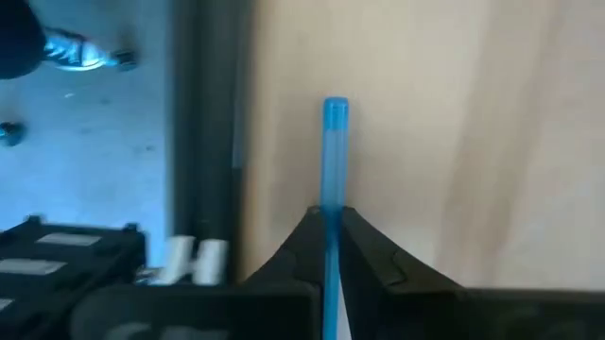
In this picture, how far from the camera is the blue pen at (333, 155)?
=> Approx. 9.6 cm.
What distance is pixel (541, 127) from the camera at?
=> Approx. 9.8 cm.
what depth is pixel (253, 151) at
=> Approx. 9.6 cm.
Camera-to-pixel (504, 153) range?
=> Approx. 10.0 cm.
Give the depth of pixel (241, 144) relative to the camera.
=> Approx. 9.4 cm.
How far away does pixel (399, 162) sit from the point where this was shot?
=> Approx. 10.0 cm.
